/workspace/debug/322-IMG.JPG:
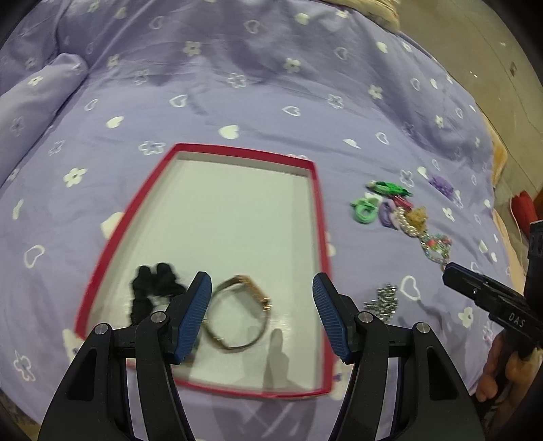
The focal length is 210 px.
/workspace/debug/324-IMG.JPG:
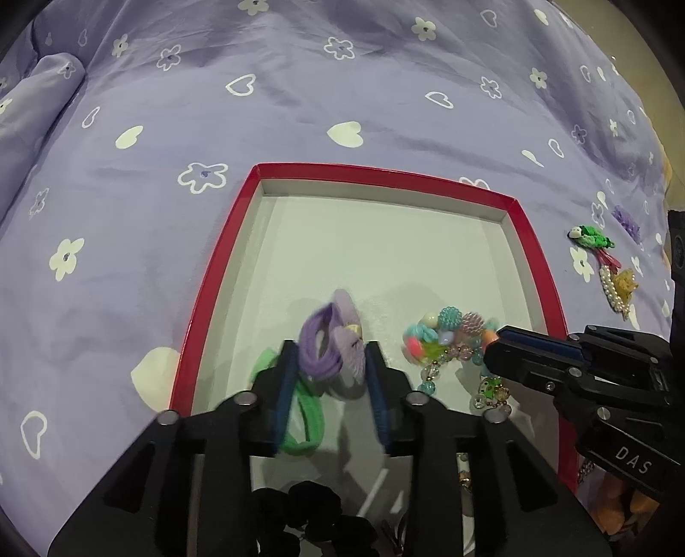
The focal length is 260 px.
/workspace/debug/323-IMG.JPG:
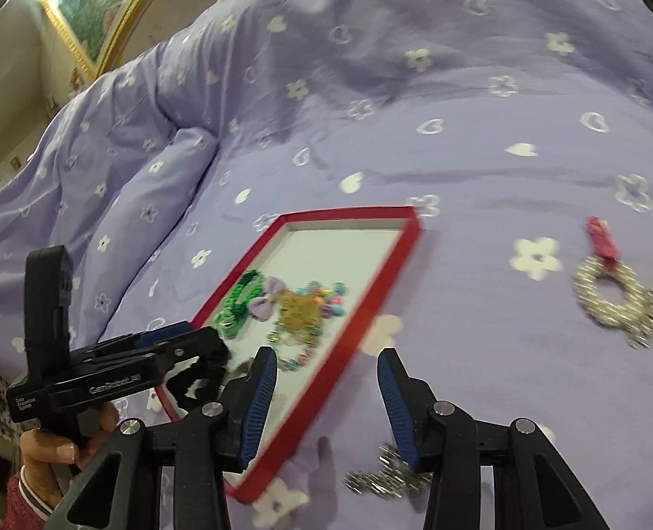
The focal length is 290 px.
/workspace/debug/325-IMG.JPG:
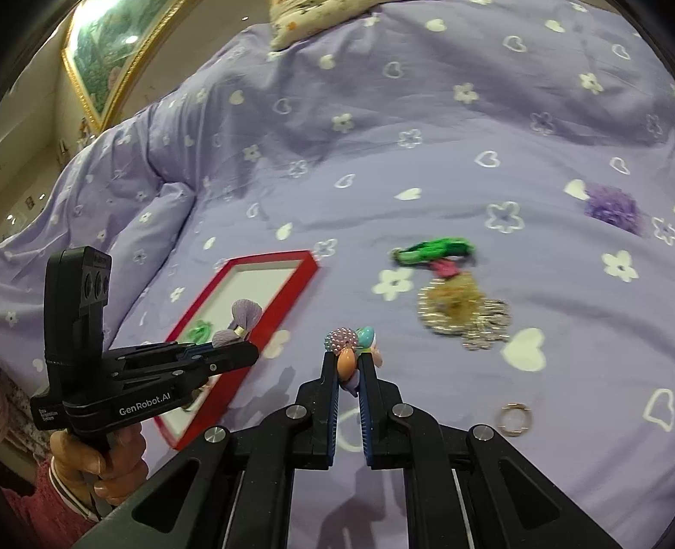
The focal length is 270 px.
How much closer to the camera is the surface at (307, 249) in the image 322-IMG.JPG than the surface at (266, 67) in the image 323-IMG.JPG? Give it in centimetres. 25.4 centimeters
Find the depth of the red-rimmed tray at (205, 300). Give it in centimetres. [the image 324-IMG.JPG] approx. 12.5 centimeters
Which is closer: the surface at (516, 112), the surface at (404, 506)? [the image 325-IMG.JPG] the surface at (404, 506)
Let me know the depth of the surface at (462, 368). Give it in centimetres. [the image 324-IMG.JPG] approx. 13.1 centimeters
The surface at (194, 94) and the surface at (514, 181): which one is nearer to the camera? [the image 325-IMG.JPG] the surface at (514, 181)
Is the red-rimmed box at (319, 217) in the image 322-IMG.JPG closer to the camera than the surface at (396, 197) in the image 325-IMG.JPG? yep
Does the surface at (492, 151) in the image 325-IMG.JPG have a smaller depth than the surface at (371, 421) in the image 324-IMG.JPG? nope
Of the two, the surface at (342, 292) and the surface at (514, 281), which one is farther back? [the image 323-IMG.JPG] the surface at (342, 292)
